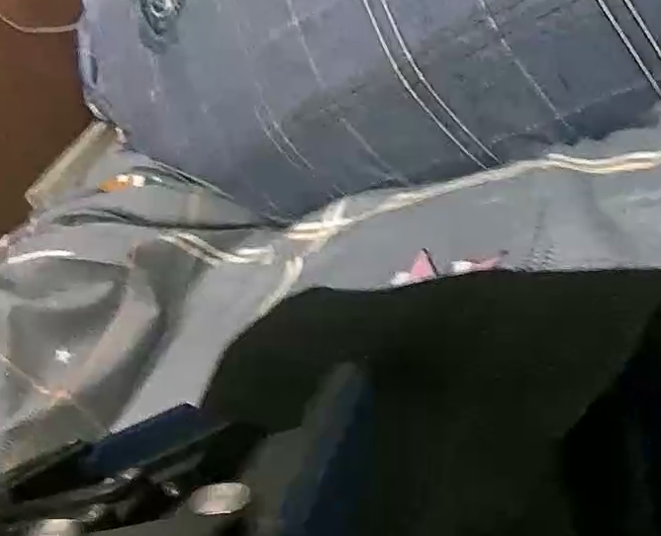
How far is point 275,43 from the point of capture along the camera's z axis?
49.7 centimetres

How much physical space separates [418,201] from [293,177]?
6.64 inches

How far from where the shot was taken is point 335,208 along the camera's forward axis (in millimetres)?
530

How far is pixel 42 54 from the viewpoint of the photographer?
0.796 meters

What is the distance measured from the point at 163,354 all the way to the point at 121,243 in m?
0.121

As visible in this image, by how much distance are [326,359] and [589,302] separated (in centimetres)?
9.8

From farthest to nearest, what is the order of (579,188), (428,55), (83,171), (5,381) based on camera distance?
(83,171) → (5,381) → (428,55) → (579,188)

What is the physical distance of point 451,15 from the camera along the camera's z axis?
384mm

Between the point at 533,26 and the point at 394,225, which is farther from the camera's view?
the point at 394,225

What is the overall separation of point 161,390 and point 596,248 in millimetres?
369

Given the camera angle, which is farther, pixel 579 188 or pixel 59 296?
pixel 59 296

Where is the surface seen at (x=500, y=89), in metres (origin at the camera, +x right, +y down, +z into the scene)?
(0.114, -0.123, 0.395)

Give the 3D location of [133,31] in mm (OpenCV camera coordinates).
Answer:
(-239, -255, 636)

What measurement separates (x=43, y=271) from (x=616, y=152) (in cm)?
53.6

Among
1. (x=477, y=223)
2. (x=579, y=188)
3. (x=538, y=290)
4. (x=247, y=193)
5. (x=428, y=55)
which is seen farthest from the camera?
(x=247, y=193)

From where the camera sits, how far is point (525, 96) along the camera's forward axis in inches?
15.26

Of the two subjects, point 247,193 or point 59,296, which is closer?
point 59,296

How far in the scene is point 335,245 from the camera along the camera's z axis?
1.511 ft

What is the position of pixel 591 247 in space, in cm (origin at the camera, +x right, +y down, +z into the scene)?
(11.3, -0.8, 24.9)

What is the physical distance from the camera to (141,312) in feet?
1.843

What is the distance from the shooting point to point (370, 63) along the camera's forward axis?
444 mm

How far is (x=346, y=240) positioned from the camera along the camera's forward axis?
0.453 metres

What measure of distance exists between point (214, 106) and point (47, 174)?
1.084 feet
